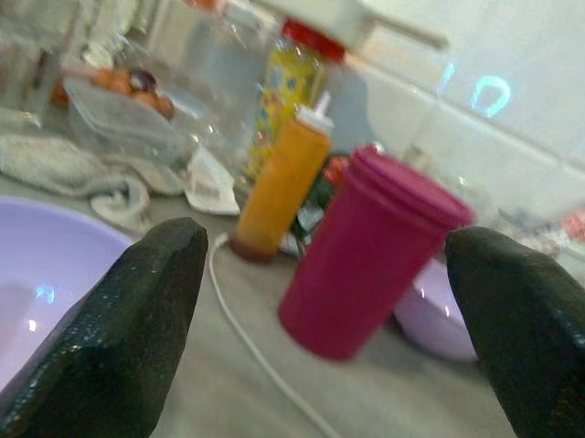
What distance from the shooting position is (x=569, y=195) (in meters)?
0.49

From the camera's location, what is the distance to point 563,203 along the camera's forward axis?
493 millimetres

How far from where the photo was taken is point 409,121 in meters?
0.56

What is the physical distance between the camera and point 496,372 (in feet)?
0.25

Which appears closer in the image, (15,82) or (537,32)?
(15,82)

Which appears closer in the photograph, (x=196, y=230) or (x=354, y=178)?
(x=196, y=230)

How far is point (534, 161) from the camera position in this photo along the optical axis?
506 millimetres

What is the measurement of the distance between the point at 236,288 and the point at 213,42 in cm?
47.5

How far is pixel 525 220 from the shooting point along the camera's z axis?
49.4cm

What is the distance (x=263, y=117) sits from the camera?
551mm

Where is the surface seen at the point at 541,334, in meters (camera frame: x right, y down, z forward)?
(0.043, 0.021, 0.063)

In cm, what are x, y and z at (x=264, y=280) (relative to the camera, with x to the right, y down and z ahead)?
(-2.7, 6.5, 36.2)

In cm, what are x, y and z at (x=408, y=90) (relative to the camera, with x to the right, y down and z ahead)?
(17.5, -18.6, 55.9)

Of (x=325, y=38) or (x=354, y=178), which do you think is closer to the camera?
(x=354, y=178)

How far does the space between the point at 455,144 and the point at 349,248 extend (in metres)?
0.36

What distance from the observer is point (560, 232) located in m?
0.46

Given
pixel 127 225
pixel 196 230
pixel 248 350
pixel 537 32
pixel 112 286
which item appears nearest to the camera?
pixel 112 286

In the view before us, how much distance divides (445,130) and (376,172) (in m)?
0.34

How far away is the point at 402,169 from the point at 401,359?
0.602 feet

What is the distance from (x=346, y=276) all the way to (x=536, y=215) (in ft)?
1.22

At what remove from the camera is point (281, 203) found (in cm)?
35.8

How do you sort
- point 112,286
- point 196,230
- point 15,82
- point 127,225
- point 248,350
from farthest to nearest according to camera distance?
1. point 15,82
2. point 127,225
3. point 248,350
4. point 196,230
5. point 112,286

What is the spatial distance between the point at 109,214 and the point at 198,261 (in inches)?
10.71
